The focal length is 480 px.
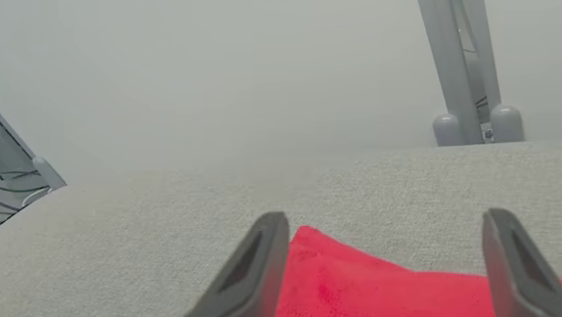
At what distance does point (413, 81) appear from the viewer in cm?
61.1

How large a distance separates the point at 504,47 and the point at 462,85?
7.2cm

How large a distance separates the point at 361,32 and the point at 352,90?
0.285ft

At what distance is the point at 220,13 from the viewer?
0.699 metres

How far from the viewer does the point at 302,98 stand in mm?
717

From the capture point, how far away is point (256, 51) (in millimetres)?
706

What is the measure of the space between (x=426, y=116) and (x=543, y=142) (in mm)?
321

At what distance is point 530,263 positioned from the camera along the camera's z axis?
0.082 meters

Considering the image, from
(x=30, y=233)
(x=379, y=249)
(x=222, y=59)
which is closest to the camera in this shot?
(x=379, y=249)

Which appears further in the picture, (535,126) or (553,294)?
(535,126)

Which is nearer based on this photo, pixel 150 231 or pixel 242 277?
pixel 242 277

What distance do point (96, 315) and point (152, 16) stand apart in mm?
531

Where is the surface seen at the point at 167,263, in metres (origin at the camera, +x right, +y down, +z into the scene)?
(-0.077, 0.073, 0.353)

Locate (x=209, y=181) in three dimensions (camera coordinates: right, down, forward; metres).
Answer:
(-0.062, 0.021, 0.452)

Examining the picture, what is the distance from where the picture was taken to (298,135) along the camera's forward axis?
76.6 centimetres

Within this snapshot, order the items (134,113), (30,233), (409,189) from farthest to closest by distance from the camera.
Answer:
(134,113), (30,233), (409,189)

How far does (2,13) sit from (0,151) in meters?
0.908

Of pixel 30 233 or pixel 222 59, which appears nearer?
pixel 30 233

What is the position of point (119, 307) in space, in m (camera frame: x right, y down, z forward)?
(-0.102, 0.097, 0.331)

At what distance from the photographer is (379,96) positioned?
2.128ft

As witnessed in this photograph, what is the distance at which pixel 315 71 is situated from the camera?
0.678 metres

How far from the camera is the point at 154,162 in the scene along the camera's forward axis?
0.994 metres

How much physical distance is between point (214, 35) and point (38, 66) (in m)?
0.413
